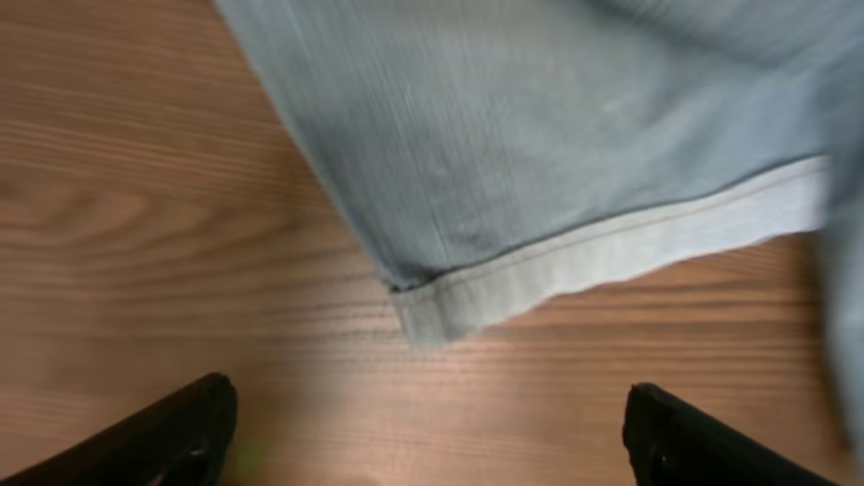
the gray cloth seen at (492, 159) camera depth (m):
0.18
